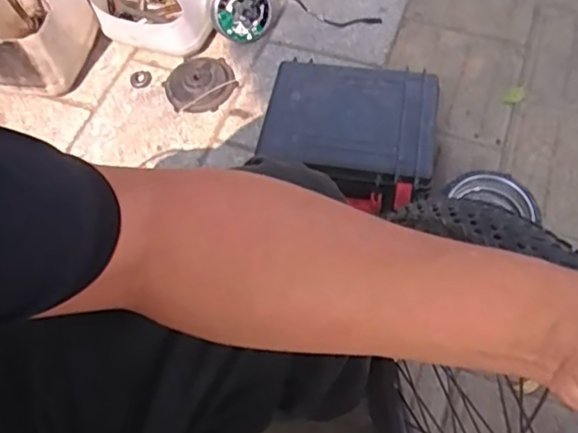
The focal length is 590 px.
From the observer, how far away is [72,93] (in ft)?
3.739

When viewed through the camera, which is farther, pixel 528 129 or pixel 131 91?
pixel 131 91

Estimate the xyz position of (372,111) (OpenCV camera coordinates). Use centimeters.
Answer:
(13.2, -16.6, 91.2)

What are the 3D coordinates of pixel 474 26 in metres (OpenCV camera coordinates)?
(0.367, -0.377, 1.119)

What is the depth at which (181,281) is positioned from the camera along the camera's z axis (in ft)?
1.058

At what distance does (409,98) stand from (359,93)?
8.2 centimetres

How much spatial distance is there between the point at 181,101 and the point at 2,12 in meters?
0.401

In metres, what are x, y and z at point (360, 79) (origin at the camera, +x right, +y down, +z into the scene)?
(0.118, -0.228, 0.952)

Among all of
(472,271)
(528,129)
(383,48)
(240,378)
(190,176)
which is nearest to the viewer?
(472,271)

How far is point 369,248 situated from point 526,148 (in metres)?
0.794

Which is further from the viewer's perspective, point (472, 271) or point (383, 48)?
point (383, 48)

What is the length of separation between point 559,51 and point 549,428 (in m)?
0.660

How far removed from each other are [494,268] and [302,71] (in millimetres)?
738

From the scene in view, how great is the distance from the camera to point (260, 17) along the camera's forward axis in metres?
1.114

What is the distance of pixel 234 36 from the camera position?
1119mm

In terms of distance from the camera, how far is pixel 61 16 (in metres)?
1.025

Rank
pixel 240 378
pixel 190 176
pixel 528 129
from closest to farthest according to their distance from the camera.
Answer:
pixel 190 176
pixel 240 378
pixel 528 129

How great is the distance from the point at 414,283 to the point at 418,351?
0.040 metres

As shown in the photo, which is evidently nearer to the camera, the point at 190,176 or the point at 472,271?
the point at 472,271

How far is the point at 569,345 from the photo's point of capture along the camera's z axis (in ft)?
0.899

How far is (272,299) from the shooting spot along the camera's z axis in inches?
12.60

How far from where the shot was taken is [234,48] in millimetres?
1165

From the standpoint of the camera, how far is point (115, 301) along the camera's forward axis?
1.157 ft
